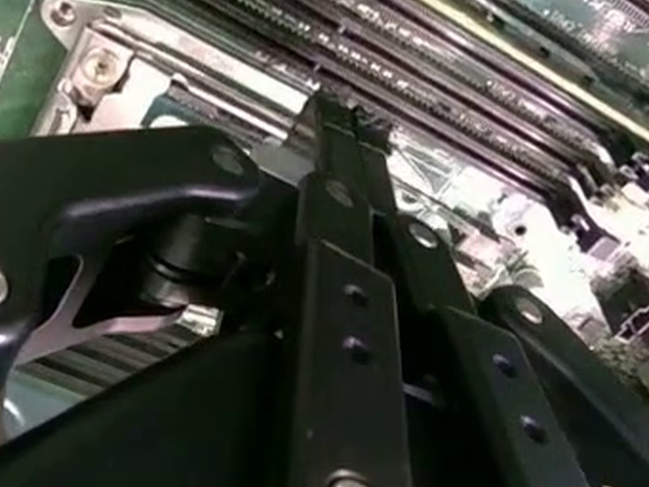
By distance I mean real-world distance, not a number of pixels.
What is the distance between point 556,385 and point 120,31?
113mm

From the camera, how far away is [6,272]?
2.88 inches

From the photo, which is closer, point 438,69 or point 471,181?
point 438,69

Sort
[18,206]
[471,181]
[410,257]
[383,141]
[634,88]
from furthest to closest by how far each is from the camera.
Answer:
[471,181], [634,88], [383,141], [410,257], [18,206]

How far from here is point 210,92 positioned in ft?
0.551

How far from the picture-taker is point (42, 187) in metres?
0.087

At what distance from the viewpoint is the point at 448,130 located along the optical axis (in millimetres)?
178

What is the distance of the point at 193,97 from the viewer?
0.550 ft

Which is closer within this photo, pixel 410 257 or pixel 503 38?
pixel 410 257

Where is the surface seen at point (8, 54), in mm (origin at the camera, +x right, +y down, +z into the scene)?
(-71, -43, 164)

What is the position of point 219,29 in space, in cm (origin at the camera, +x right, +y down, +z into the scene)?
(-2.3, -4.6, 16.0)

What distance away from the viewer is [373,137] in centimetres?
14.9

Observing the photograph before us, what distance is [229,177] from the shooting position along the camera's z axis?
108mm

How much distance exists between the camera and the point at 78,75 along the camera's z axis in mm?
162

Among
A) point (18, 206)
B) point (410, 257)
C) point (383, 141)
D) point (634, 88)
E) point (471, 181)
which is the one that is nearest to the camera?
point (18, 206)

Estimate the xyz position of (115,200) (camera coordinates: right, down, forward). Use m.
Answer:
(-0.026, -0.005, 0.092)

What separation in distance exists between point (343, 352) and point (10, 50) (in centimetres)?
12.2

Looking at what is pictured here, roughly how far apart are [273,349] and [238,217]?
28mm

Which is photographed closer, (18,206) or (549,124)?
(18,206)

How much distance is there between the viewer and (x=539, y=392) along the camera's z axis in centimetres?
9.1

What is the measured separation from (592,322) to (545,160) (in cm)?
6.2

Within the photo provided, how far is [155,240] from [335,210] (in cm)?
2.7
